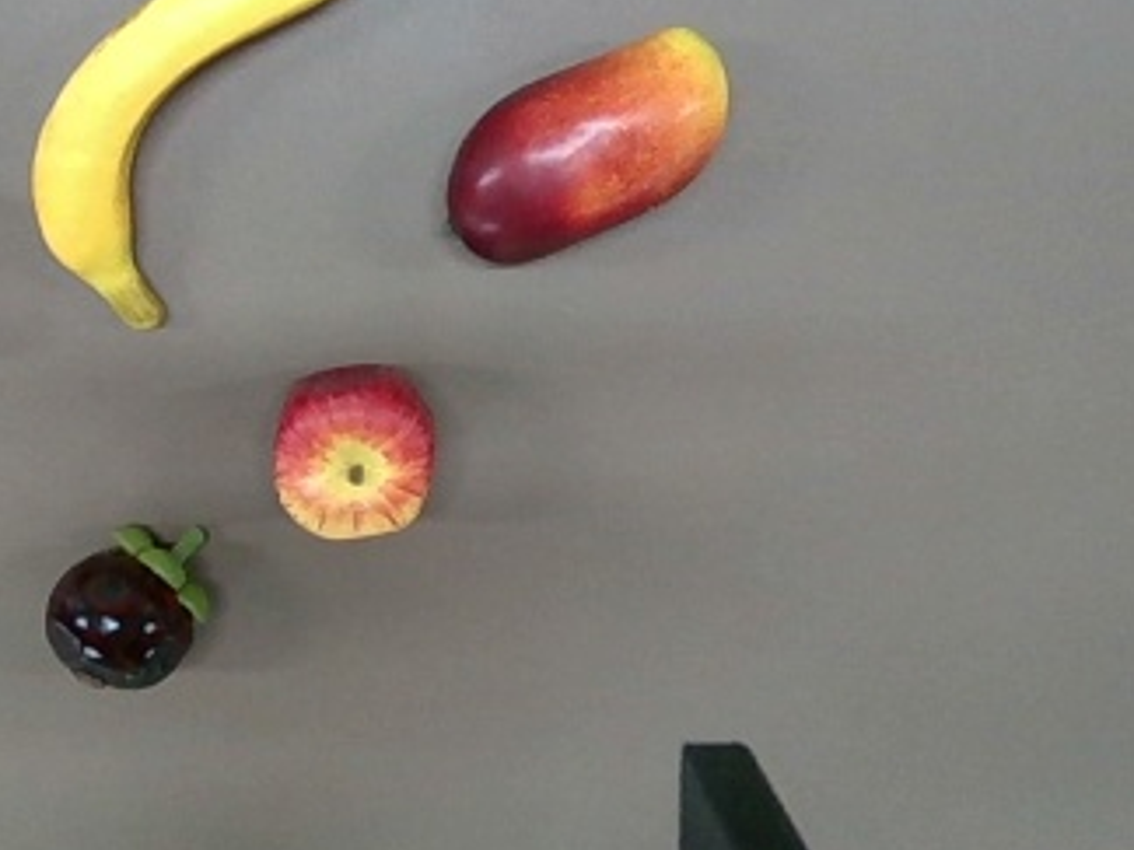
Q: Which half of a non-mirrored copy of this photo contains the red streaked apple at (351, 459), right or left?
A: Left
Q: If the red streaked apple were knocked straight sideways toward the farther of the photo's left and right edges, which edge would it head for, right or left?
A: Right
